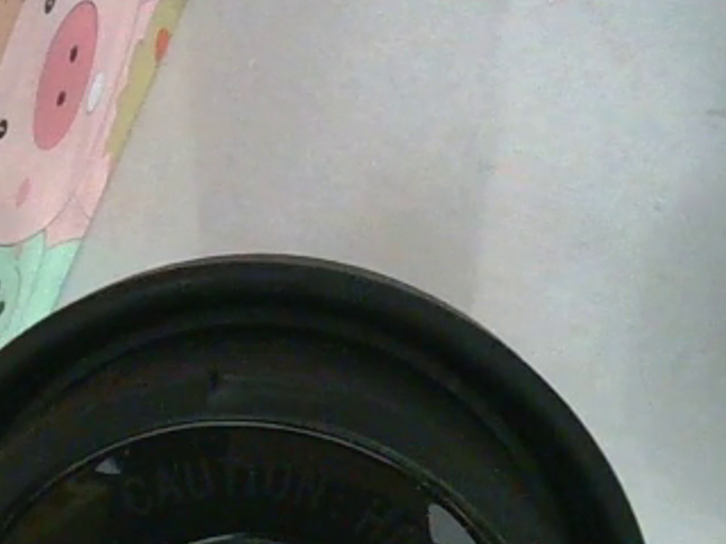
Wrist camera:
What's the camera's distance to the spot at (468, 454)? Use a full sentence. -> From the viewpoint of this photo, the spot at (468, 454) is 8.3 cm away.
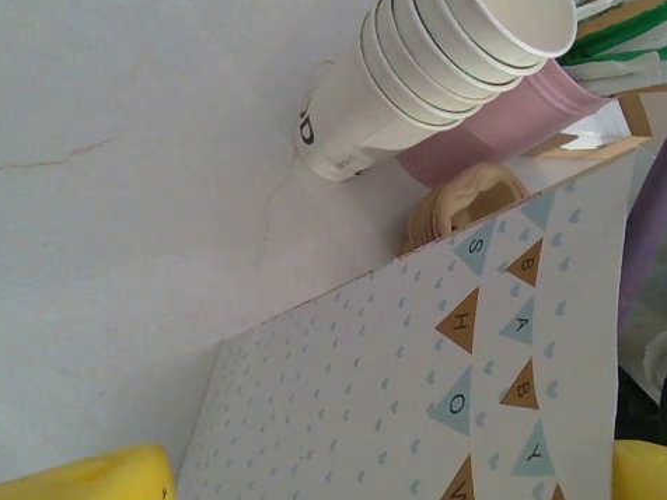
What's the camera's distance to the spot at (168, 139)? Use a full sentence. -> From the viewpoint of this photo, the spot at (168, 139) is 36.0 cm away.
